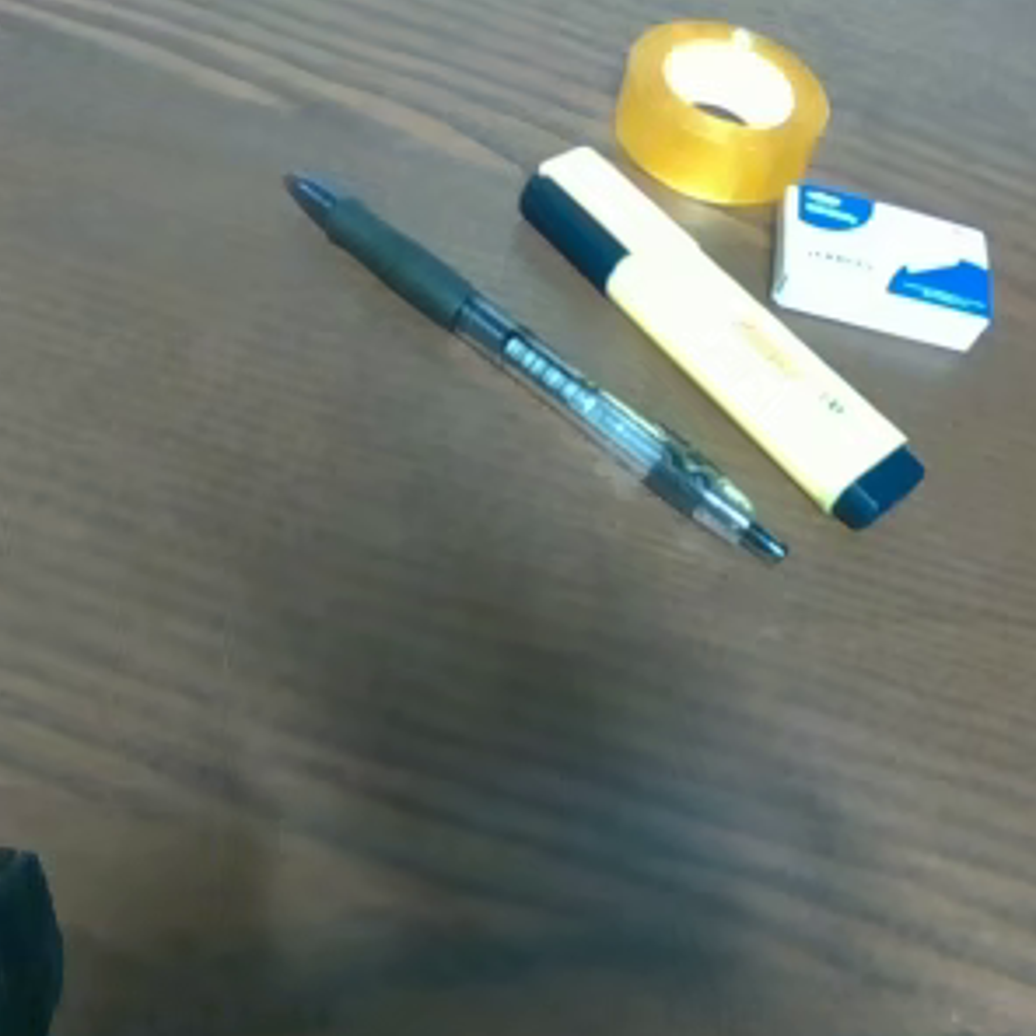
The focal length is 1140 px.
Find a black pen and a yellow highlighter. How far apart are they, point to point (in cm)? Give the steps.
Black pen: at (425, 281), depth ≈ 25.5 cm
Yellow highlighter: at (750, 362), depth ≈ 25.5 cm
Gap across the image ≈ 7.5 cm
Depth gap = 25.5 − 25.5 = 0.0 cm
Distance = √(gap across the image² + depth gap²) = √(7.5² + 0.0²) = 7.5 cm
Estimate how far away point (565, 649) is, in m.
0.222
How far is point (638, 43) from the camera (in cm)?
30.2
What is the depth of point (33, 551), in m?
0.210
